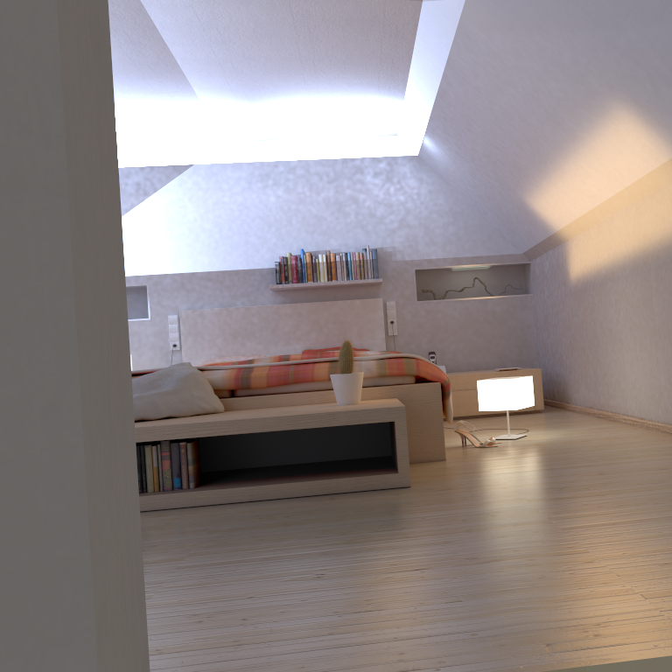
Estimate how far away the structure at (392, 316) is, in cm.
658.9
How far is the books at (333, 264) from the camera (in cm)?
643.5
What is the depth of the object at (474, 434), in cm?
410.3
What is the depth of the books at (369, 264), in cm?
647.6
